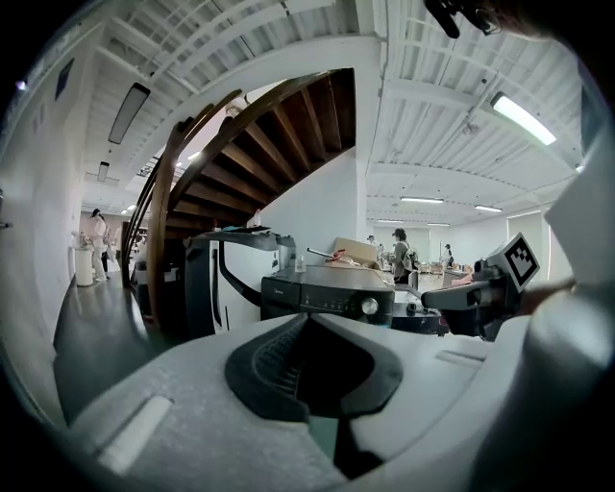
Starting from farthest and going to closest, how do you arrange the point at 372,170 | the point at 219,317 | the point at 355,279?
the point at 372,170 → the point at 219,317 → the point at 355,279

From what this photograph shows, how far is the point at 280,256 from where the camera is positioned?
161.5cm

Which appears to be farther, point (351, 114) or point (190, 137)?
point (351, 114)

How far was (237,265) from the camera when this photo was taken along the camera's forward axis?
2.868 ft

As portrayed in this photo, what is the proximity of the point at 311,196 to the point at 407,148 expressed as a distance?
182.9cm

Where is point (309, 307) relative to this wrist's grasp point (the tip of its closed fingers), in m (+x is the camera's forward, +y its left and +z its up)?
(0.478, -0.006, -0.222)

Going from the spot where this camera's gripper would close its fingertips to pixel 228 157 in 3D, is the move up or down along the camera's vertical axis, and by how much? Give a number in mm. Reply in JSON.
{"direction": "up", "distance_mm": 853}

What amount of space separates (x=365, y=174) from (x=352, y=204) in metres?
1.024

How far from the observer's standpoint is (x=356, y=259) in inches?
72.21

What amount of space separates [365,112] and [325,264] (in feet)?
5.413

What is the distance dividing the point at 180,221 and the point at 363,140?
8.557ft

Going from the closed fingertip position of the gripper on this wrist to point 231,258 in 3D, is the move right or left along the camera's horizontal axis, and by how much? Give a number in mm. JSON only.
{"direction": "left", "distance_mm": 497}

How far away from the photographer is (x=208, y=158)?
100.8 centimetres

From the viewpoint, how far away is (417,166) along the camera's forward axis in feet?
7.445

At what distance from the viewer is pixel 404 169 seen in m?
2.344

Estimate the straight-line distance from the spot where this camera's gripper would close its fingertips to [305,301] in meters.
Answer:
0.527

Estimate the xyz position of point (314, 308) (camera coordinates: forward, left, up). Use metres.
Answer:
(0.581, -0.034, -0.281)

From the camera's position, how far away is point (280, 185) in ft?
7.066

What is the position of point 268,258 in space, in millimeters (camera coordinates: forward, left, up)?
(1011, 273, -116)

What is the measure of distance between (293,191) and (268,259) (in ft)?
4.903

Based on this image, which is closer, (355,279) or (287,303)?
(287,303)

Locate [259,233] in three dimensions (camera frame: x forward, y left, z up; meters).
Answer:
(1.086, 0.362, 0.075)

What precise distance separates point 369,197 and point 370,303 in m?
4.236

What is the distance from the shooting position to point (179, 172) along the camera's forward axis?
1.384 metres

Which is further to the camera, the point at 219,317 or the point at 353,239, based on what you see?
the point at 353,239

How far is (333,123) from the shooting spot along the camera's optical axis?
1.406 meters

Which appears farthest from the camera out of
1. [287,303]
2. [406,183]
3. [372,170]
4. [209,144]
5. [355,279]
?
[406,183]
